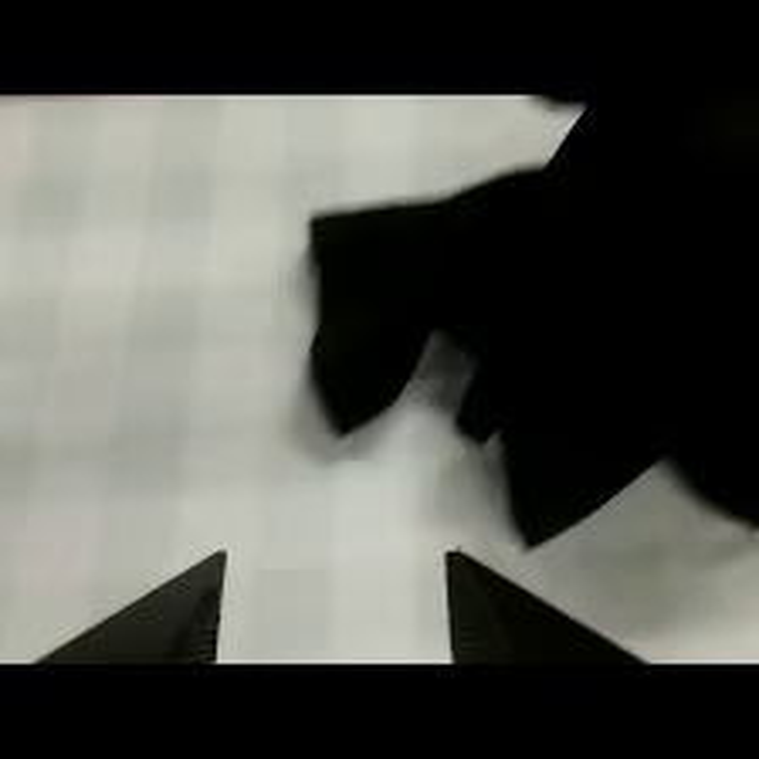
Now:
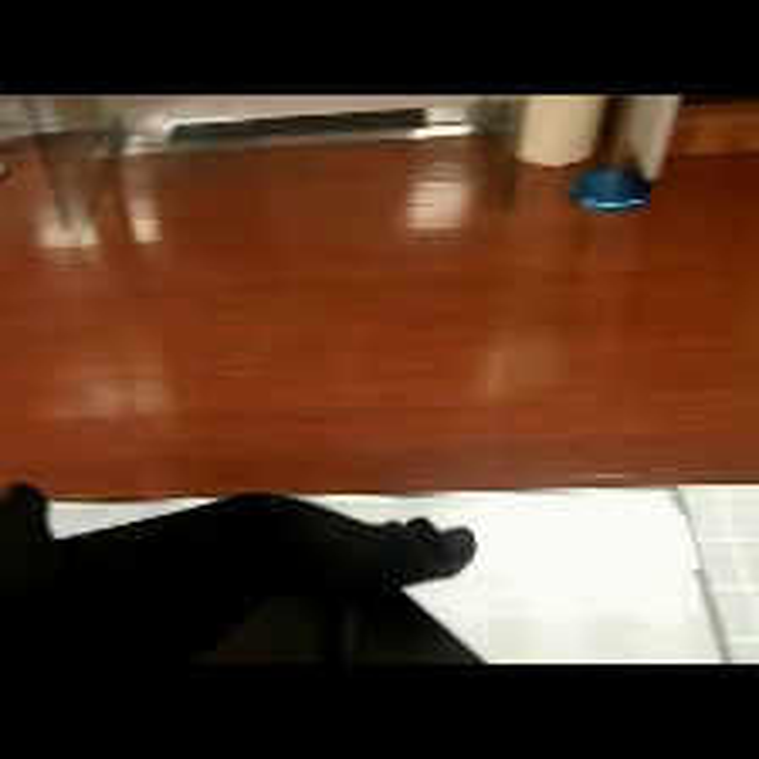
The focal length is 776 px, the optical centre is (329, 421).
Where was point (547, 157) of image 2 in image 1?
out of view
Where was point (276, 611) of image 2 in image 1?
on the gripper
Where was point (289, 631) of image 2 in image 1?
on the gripper
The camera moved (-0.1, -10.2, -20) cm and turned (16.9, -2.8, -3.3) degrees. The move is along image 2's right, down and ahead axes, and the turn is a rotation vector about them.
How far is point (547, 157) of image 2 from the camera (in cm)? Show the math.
In image 1: out of view, so can't triangulate
Depth ≈ 84.2 cm
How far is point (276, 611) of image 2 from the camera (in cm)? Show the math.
In image 1: it moves with the camera, so can't triangulate
Depth ≈ 15.2 cm
